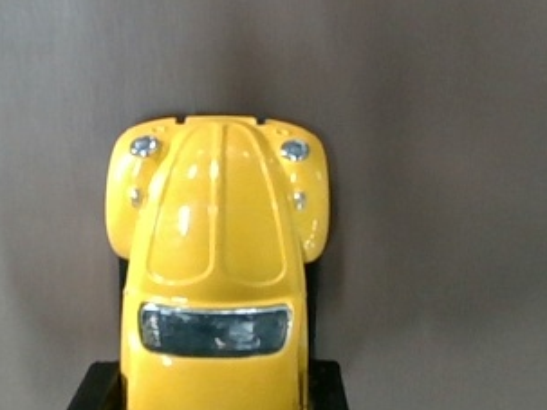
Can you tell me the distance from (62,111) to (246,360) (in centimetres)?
6.6

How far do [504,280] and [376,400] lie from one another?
0.139 feet

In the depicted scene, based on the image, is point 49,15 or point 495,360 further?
point 495,360

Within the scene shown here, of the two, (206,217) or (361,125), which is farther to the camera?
(361,125)

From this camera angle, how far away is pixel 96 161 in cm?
15.4

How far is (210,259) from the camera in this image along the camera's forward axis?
0.131m

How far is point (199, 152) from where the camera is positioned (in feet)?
0.442

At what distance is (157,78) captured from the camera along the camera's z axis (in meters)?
0.149

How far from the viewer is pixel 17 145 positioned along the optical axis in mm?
152

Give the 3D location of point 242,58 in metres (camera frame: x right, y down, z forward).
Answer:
(-0.007, -0.032, 0.149)

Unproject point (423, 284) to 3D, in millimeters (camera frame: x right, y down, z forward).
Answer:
(35, 18, 168)

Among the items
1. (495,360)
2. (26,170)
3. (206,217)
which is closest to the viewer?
(206,217)

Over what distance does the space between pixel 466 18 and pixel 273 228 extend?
0.063 m

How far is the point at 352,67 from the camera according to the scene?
15.1 centimetres

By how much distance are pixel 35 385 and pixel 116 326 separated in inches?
0.98

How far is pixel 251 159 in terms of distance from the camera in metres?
0.135

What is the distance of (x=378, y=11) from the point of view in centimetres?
14.7

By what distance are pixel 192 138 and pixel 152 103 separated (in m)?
0.020

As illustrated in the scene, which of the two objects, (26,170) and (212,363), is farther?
(26,170)

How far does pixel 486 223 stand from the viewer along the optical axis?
0.538 feet

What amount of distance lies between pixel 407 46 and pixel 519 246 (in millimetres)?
55

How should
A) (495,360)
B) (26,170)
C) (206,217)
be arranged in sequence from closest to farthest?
(206,217), (26,170), (495,360)

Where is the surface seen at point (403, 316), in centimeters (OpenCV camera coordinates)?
(3.1, 2.6, 17.0)
